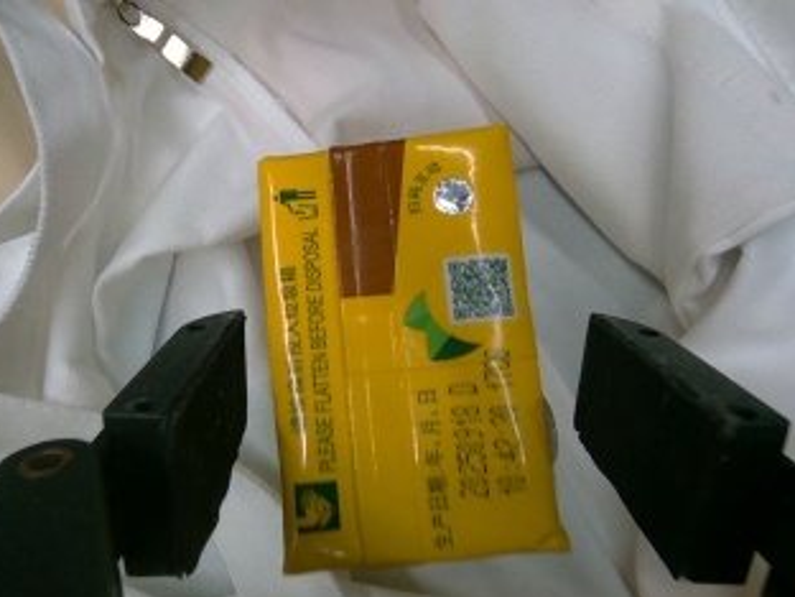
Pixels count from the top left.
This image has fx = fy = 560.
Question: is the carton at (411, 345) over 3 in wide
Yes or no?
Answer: No

